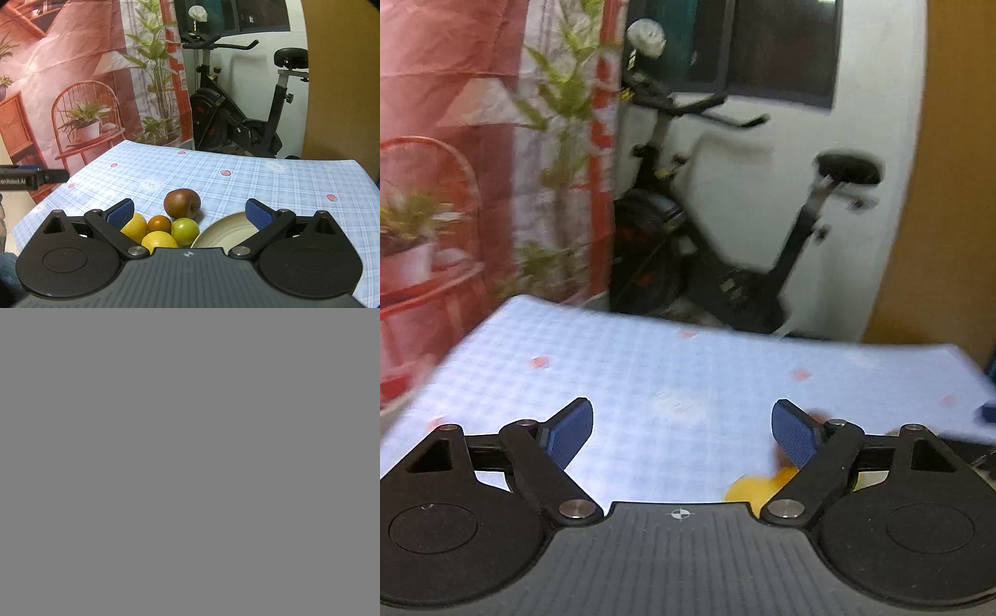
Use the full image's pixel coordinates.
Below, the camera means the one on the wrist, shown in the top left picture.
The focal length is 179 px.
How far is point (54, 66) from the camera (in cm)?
61.8
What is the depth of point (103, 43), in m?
0.733
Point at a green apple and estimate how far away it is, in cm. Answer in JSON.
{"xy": [185, 231], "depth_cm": 24.8}
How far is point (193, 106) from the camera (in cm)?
133.4
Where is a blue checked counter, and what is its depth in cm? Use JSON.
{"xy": [261, 180], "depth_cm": 37.9}
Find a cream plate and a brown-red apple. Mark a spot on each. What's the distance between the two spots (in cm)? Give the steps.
Cream plate: pixel (226, 233), depth ≈ 26.2 cm
Brown-red apple: pixel (182, 207), depth ≈ 28.4 cm
Difference across the image ≈ 8.1 cm
Depth difference = 28.4 - 26.2 = 2.2 cm
Total distance = sqrt(difference across the image^2 + depth difference^2) = sqrt(8.1^2 + 2.2^2) = 8.4 cm
